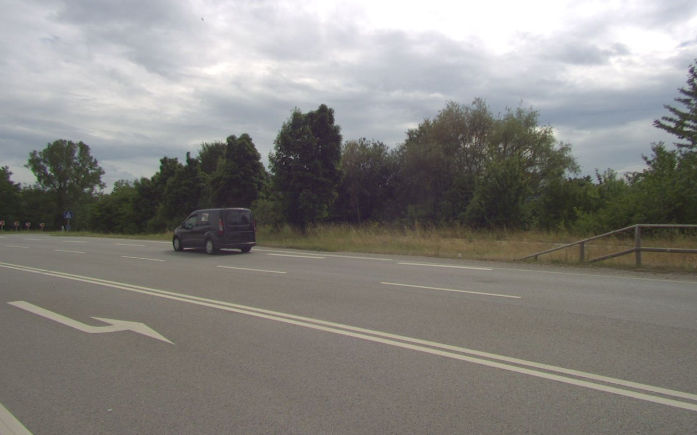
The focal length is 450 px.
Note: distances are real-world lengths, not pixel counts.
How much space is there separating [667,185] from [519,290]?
17.6 meters

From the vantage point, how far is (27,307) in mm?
7548

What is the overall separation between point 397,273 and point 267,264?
4.69 meters

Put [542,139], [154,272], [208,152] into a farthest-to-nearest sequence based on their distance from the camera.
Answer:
[208,152], [542,139], [154,272]

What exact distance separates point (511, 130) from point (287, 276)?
1003 inches

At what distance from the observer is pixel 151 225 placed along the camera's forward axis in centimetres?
4602

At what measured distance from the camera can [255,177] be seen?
3646cm

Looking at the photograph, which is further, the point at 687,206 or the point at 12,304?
the point at 687,206

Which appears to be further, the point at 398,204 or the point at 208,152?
the point at 208,152

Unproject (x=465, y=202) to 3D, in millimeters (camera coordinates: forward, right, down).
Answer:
(31156, 7998, -1007)

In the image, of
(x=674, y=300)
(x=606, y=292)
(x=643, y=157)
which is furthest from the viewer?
(x=643, y=157)

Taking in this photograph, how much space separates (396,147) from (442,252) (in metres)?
21.7

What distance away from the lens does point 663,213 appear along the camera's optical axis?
21703 mm

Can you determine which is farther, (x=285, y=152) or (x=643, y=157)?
(x=285, y=152)

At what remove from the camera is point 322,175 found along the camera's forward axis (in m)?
28.4

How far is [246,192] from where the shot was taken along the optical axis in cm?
3586

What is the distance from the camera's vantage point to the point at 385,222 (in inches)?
1405

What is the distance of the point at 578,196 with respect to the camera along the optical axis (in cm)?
2657

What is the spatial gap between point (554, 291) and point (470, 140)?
29.0 meters

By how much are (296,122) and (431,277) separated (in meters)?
20.6

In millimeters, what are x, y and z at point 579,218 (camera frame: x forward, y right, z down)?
(26629, 13512, 60)

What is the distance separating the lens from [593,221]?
2336 cm

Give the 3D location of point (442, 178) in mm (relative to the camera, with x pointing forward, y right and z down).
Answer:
(32083, 6653, -2692)
